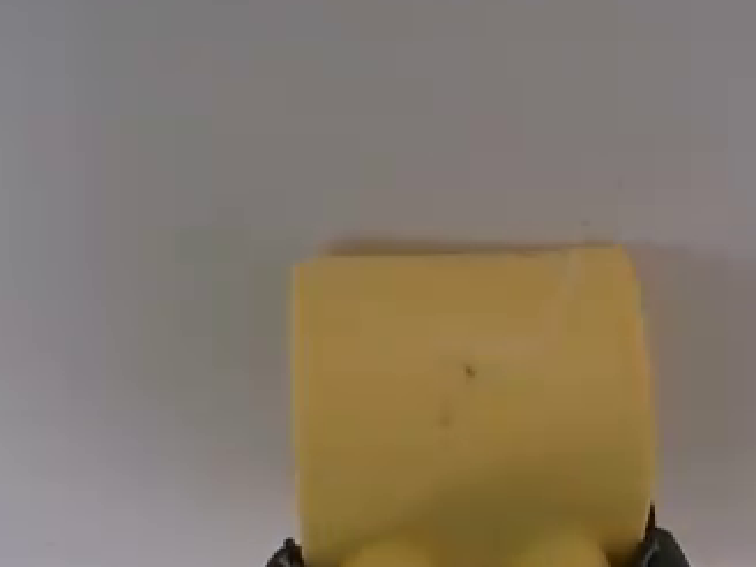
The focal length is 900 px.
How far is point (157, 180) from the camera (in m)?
0.086
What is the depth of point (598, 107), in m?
0.080
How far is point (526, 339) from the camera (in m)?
0.082
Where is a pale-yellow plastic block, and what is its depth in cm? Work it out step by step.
Location: (475, 383)
Endpoints: (298, 499), (650, 486)
Span in pixels = √((650 − 298)² + (499 − 486)²) = 352 px
True span ≈ 3.2 cm
Distance from the camera = focal length × true span ÷ span in pixels = 900 × 3.2 ÷ 352 = 8.2 cm
